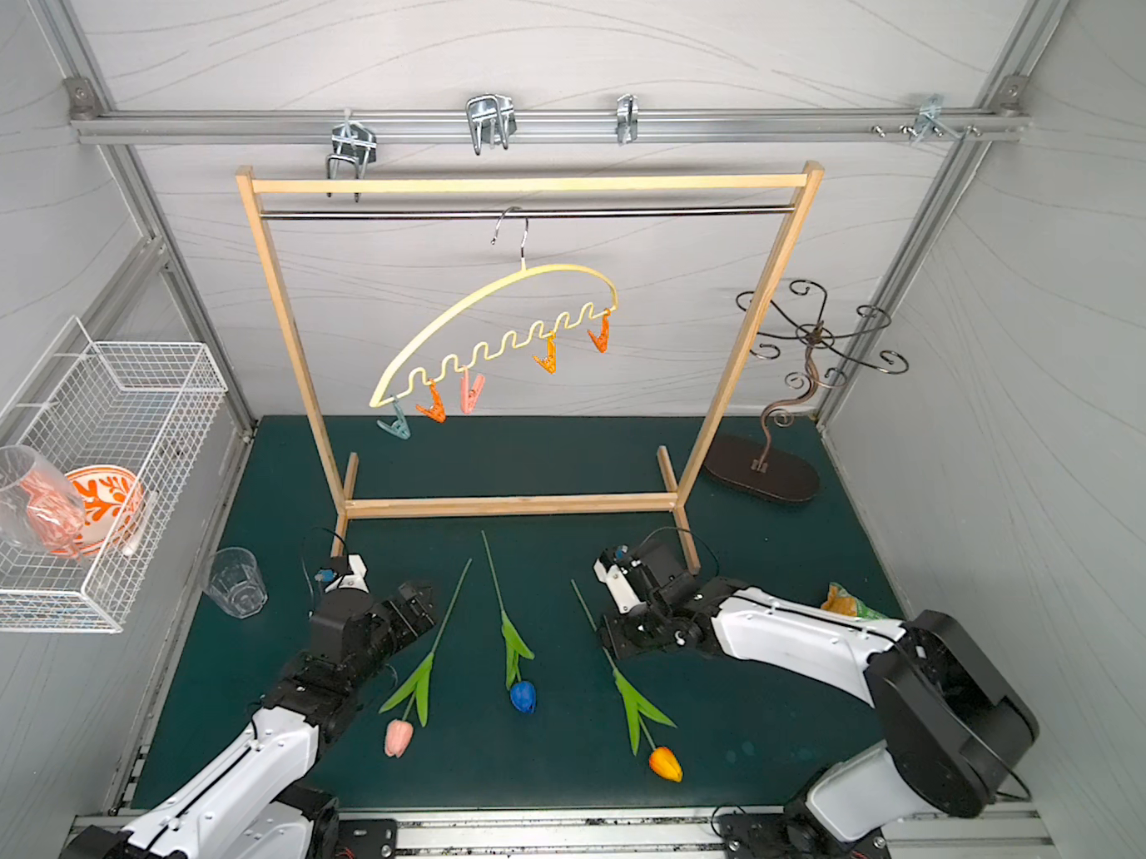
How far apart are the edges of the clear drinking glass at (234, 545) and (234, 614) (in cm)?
11.0
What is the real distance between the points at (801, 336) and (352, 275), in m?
0.727
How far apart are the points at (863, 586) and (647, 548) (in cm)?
49.7
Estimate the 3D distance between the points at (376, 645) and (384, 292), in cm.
61.9
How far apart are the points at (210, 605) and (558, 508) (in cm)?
58.5
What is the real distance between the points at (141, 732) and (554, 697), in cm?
60.9
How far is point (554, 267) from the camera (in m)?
0.746
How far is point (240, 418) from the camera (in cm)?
124.3
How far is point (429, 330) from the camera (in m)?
0.685
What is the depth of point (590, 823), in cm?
78.4
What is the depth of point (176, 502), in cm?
70.6
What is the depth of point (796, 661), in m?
0.565
